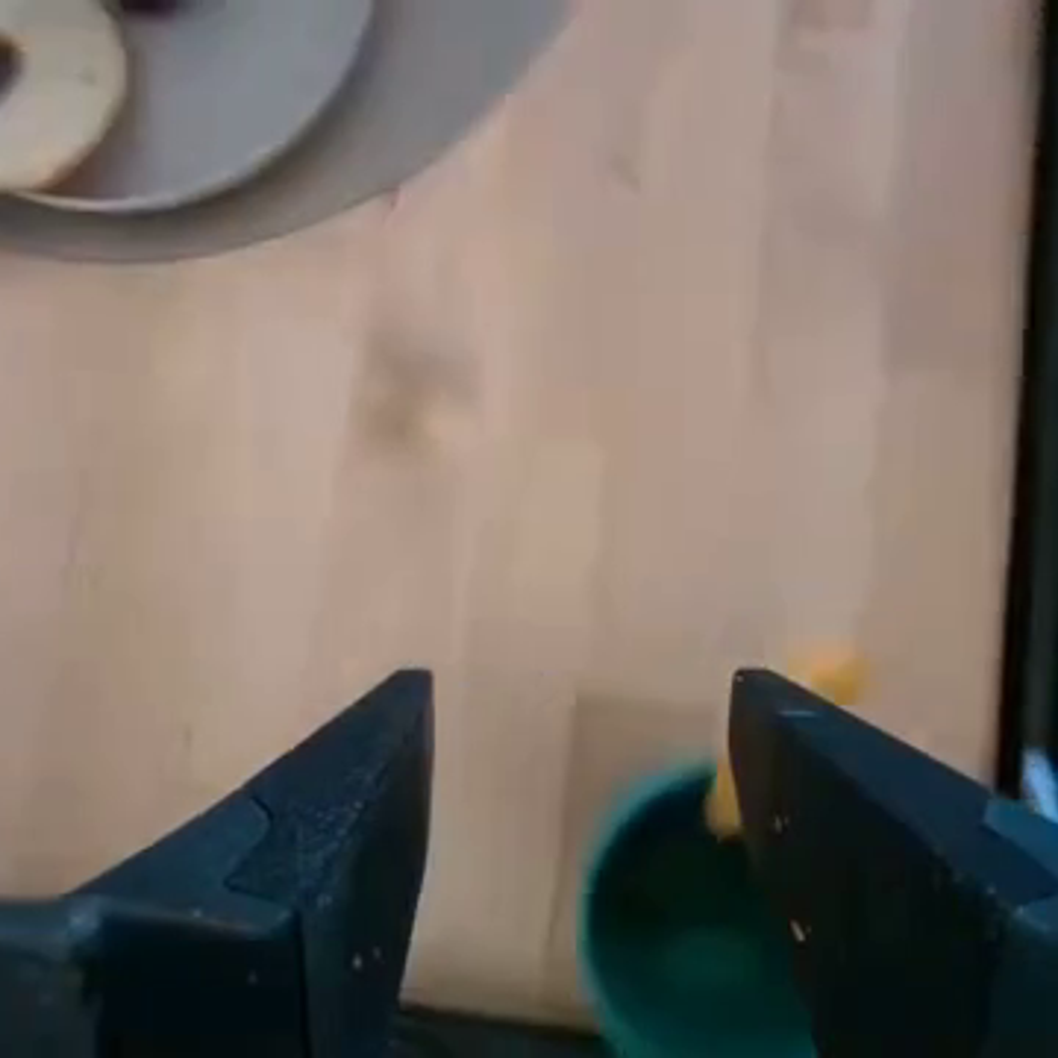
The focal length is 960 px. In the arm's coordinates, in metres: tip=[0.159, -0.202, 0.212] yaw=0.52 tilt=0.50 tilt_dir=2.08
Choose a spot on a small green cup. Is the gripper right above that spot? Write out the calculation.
Small green cup: pixel (674, 933)
Going straight down, the gripper lands at: (517, 689)
Gap right in the image ≈ 0.039 m
Gap up in the image ≈ -0.061 m
Image right, in the arm's axes = (cos(yaw), sin(yaw)) = (cos(0.52), sin(0.52)) = (0.868, 0.497)
Image up, in the arm's axes = (-sin(yaw), cos(yaw)) = (-0.497, 0.868)
Move = gap right × image right + gap up × image up = 0.039 × (0.868, 0.497) + (-0.061) × (-0.497, 0.868) = (0.064, -0.034) m
New position = tip + move = (0.159, -0.202) + (0.064, -0.034) = (0.223, -0.236) m
Length of the move = √(0.064² + (-0.034)²) = 0.072 m
Lined up (within 0.02 m)? 0.072 ≥ 0.02, so no
